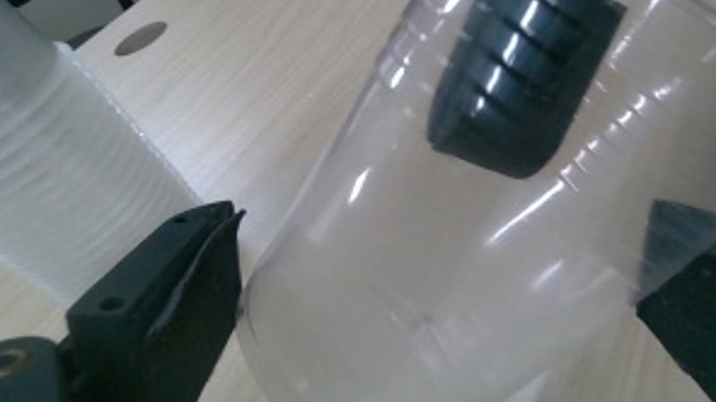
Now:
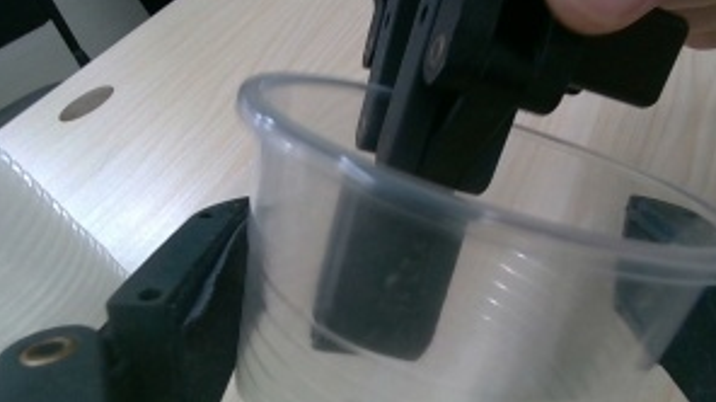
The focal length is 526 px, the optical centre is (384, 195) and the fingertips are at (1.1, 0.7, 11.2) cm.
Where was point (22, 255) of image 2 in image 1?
[105, 169]
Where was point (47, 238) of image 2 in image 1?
[126, 155]
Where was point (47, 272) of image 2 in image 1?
[126, 187]
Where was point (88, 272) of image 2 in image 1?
[162, 191]
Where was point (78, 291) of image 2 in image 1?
[154, 209]
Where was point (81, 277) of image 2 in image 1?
[156, 195]
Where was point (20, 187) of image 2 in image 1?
[102, 104]
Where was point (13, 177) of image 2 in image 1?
[95, 94]
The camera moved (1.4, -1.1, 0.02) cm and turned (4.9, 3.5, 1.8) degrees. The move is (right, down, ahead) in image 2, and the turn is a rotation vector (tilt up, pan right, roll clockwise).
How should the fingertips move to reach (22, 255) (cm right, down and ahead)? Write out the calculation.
Match in image 1: (105, 169)
Lens distortion: small
With the camera's turn undone = (105, 169) rotated by (-4.9, -3.5, -1.8) degrees = (62, 224)
Disparity in x = 62 - 22 = 40 px
Pixels from centre = 62 - 384 = -322 px
Depth = (focal length * move right - pixels from centre * move ahead) / disparity = (526 * 1.4 - (-322) * 0.02) / 40 = (736.4 - (-6.44)) / 40 = 742.84 / 40 = 18.6 cm
Right of the camera ~ -13.0 cm
Down from the camera ~ 2.2 cm
Offset = (right, down, depth) - fingertips = (-13.0, 2.2, 18.6) - (1.1, 0.7, 11.2) = (-14.1, 1.5, 7.4) cm
If I closed now, would that point be between the fingertips? no
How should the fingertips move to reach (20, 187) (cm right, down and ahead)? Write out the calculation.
Match in image 1: (102, 104)
Lens distortion: small
With the camera's turn undone = (102, 104) rotated by (-4.9, -3.5, -1.8) degrees = (60, 157)
Disparity in x = 60 - 20 = 40 px
Pixels from centre = 60 - 384 = -324 px
Depth = (focal length * move right - pixels from centre * move ahead) / disparity = (526 * 1.4 - (-324) * 0.02) / 40 = (736.4 - (-6.48)) / 40 = 742.88 / 40 = 18.6 cm
Right of the camera = (x - centre x) * depth / focal length = (20 - 384) * 18.6 / 526 = -12.9 cm
Down from the camera = (y - centre y) * depth / focal length = (187 - 195) * 18.6 / 526 = -0.3 cm
Offset = (right, down, depth) - fingertips = (-12.9, -0.3, 18.6) - (1.1, 0.7, 11.2) = (-14.0, -1.0, 7.4) cm
If I closed now, would that point be between the fingertips? no
